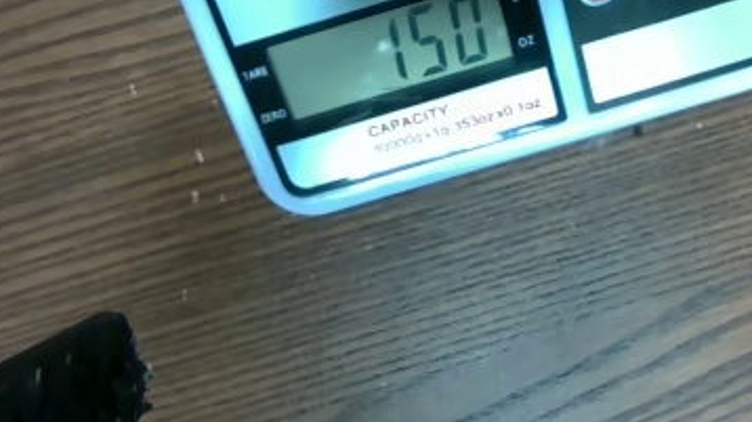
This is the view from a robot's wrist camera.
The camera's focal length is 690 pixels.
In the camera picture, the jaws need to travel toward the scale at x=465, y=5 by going up.
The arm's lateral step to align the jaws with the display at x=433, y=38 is 0.9 cm left.
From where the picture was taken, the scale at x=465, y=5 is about 15.1 cm away.
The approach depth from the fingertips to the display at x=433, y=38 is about 7.4 cm.
